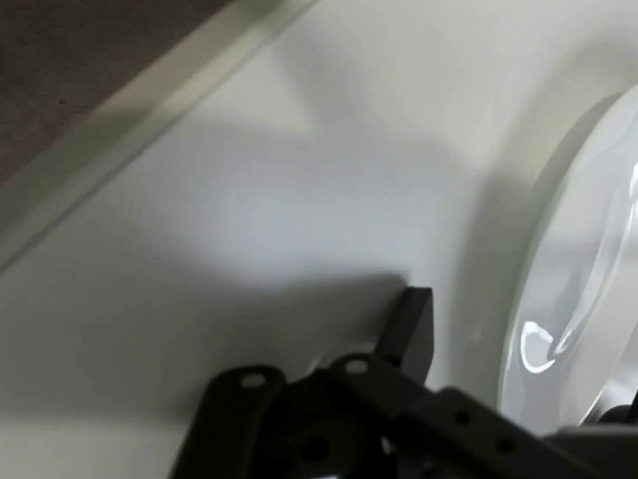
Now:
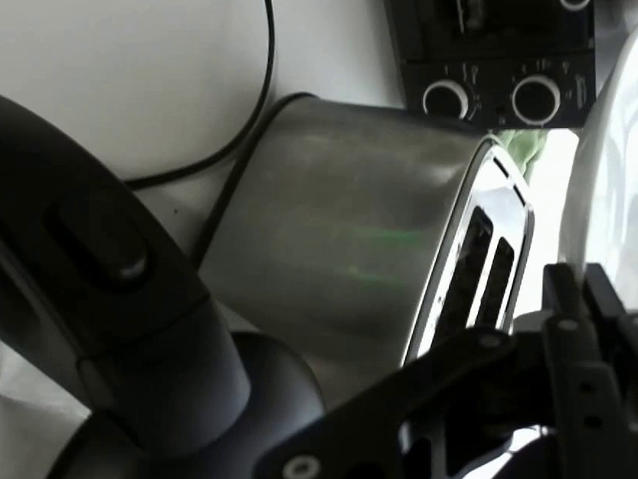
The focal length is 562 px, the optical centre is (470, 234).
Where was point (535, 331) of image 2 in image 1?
on the gripper
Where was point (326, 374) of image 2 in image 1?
out of view
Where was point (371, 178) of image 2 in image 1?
out of view
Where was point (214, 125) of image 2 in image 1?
hidden
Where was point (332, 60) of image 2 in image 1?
out of view
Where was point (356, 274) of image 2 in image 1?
out of view
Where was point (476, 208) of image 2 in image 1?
out of view
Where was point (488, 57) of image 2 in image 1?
out of view
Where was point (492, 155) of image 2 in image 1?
out of view
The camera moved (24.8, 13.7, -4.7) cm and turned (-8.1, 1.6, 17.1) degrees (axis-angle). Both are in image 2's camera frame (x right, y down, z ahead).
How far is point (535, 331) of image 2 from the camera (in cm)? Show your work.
Same point in image 1: it moves with the camera, so can't triangulate
Depth ≈ 13.5 cm
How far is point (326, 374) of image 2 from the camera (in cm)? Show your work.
Same point in image 1: out of view, so can't triangulate
Depth ≈ 33.1 cm
